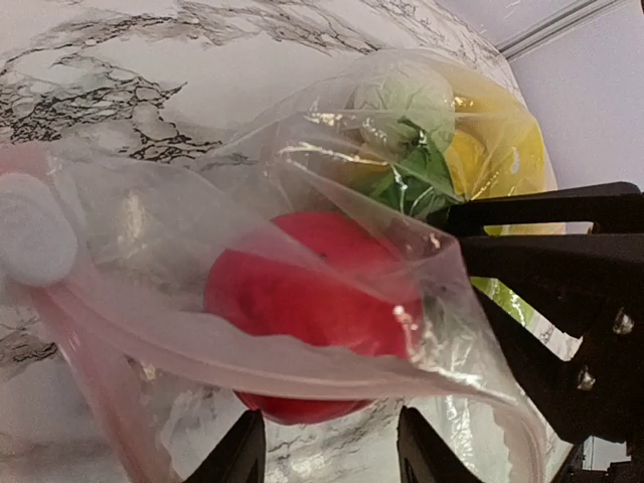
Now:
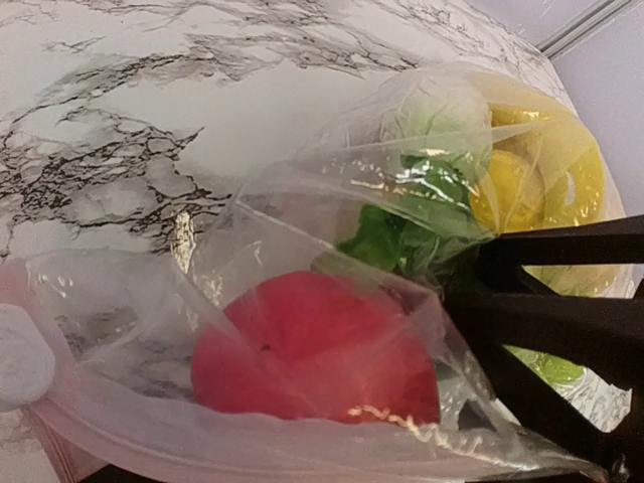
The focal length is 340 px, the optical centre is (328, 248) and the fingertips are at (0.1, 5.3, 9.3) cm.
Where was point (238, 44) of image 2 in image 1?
[222, 14]
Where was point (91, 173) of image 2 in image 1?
[81, 113]
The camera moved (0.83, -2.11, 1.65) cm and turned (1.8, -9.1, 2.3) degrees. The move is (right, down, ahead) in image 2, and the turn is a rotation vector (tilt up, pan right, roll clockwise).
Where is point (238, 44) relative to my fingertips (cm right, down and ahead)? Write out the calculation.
In image 1: (222, 14)
Lens distortion: too large to triangulate
Estimated depth ~ 17.4 cm
Right of the camera ~ -5.3 cm
Down from the camera ~ -12.2 cm
Offset = (right, down, depth) - fingertips = (-5.3, -12.2, 17.4) - (0.1, 5.3, 9.3) = (-5.4, -17.5, 8.1) cm
Between the fingers? no
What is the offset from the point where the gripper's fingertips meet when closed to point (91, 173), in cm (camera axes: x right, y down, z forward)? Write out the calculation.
In image 1: (81, 113)
Lens distortion: too large to triangulate
Estimated depth ~ 12.2 cm
Right of the camera ~ -10.4 cm
Down from the camera ~ -3.3 cm
Offset = (right, down, depth) - fingertips = (-10.4, -3.3, 12.2) - (0.1, 5.3, 9.3) = (-10.5, -8.6, 2.9) cm
Between the fingers? no
